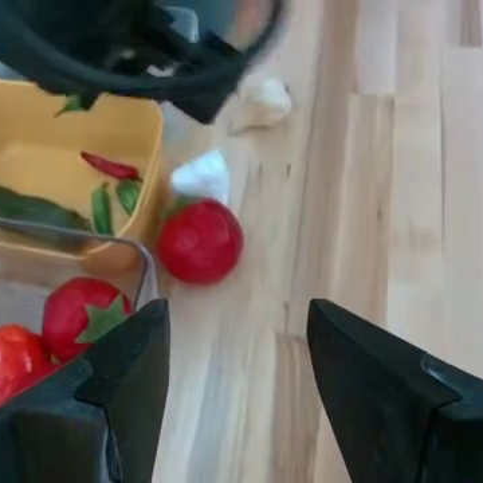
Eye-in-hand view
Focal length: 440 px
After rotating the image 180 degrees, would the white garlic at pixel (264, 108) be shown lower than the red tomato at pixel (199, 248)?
yes

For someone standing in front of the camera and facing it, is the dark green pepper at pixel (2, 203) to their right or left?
right

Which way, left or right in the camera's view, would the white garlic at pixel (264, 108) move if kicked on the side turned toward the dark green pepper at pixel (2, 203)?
right

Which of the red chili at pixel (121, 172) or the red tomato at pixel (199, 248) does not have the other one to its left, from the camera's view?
the red chili

